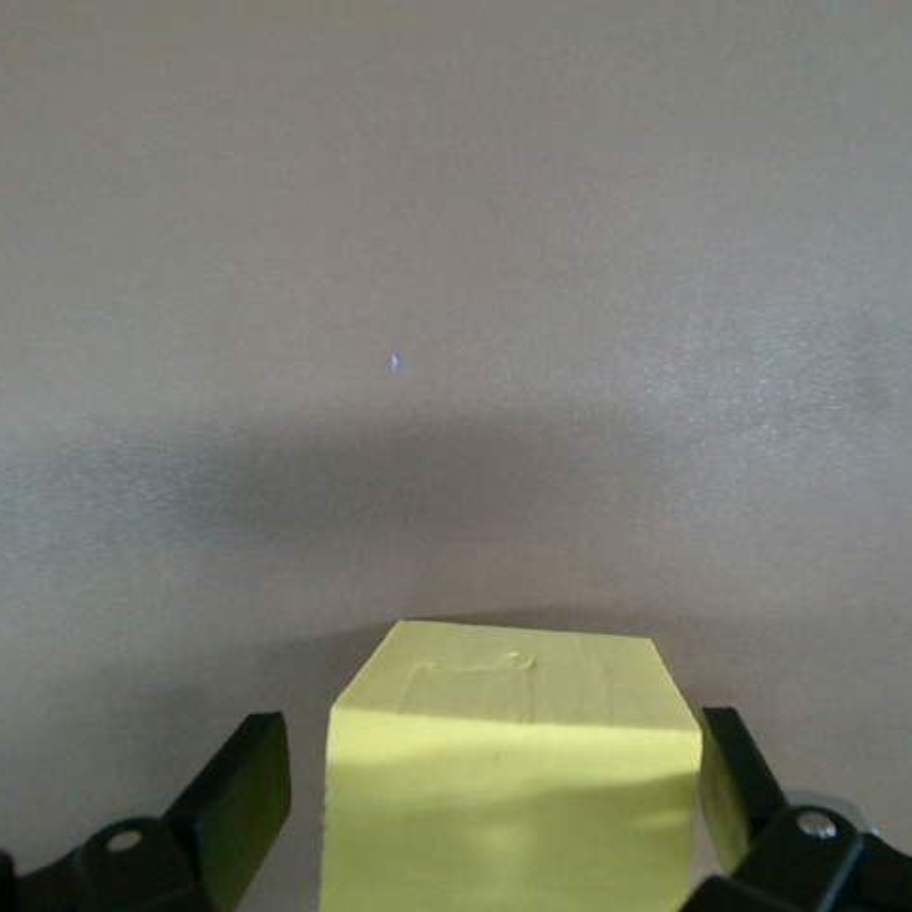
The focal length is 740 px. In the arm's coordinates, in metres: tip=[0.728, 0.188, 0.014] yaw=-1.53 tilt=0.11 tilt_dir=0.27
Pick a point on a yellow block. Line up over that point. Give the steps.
Yellow block: pixel (513, 768)
Spot straight below the gripper: (493, 726)
Gap right in the image ≈ 0.006 m
Gap up in the image ≈ 0.010 m, ignoring height (the point only appears below the landing spot because of the viewpoint)
Image right, in the arm's axes = (cos(yaw), sin(yaw)) = (cos(-1.53), sin(-1.53)) = (0.041, -0.999)
Image up, in the arm's axes = (-sin(yaw), cos(yaw)) = (0.999, 0.041)
Move = gap right × image right + gap up × image up = 0.006 × (0.041, -0.999) + 0.010 × (0.999, 0.041) = (0.010, -0.006) m
New position = tip + move = (0.728, 0.188) + (0.010, -0.006) = (0.738, 0.182) m
Length of the move = √(0.010² + (-0.006)²) = 0.012 m
Lined up before moving (within 0.02 m)? 0.012 < 0.02, so yes
